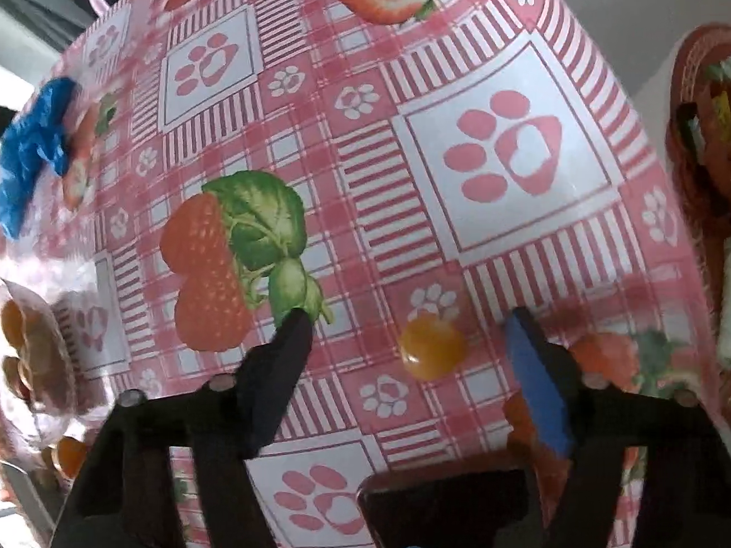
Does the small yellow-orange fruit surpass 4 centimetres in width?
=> No
